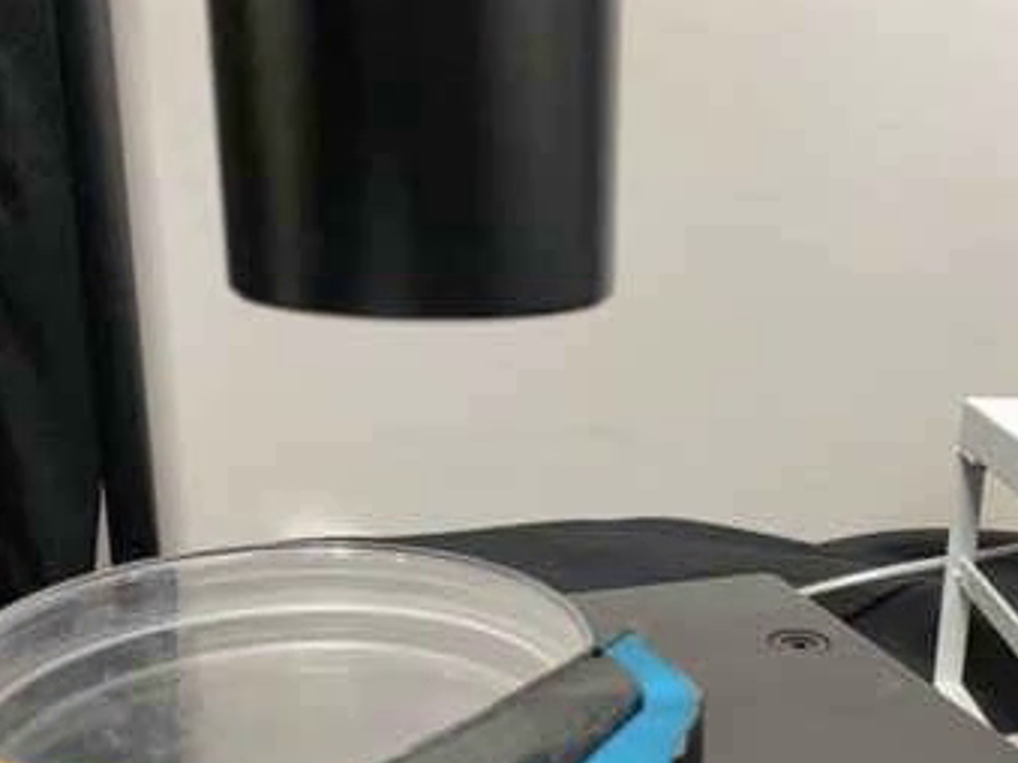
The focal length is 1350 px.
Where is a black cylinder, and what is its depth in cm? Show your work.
Pixel: (412, 79)
Opposite edges: (214, 81), (611, 81)
Span in the image = 611 - 214 = 397 px
Physical span ≈ 4.0 cm
Depth = focal length × physical span / span in the image = 1350 × 4.0 / 397 = 13.6 cm
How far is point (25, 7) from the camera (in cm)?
77.7
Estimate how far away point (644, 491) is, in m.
0.947
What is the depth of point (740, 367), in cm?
92.1
